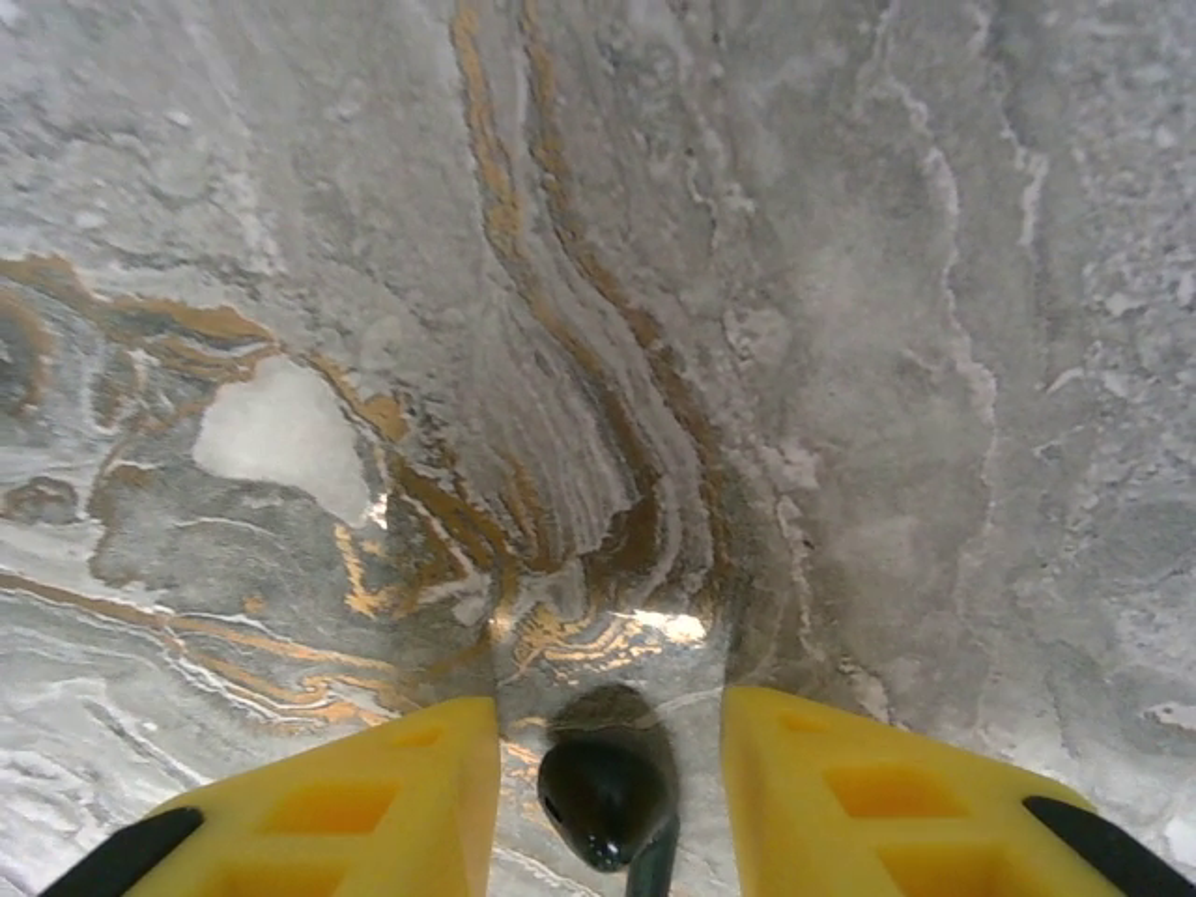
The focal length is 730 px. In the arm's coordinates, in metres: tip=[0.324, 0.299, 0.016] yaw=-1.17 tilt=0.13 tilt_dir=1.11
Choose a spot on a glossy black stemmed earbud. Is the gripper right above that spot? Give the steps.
Glossy black stemmed earbud: pixel (608, 798)
Where the gripper would land: (609, 716)
Error right in the picture ~ 0.000 m
Error up in the picture ~ -0.007 m
Picture right, in the arm's axes = (cos(yaw), sin(yaw)) = (cos(-1.17), sin(-1.17)) = (0.390, -0.921)
Picture up, in the arm's axes = (-sin(yaw), cos(yaw)) = (0.921, 0.390)
Move = error right * picture right + error up * picture up = 0.000 * (0.390, -0.921) + (-0.007) * (0.921, 0.390) = (-0.006, -0.003) m
Target = tip + move = (0.324, 0.299) + (-0.006, -0.003) = (0.318, 0.296) m
Distance to move = sqrt((-0.006)**2 + (-0.003)**2) = 0.007 m
Lined up (within 0.02 m)? 0.007 < 0.02, so yes
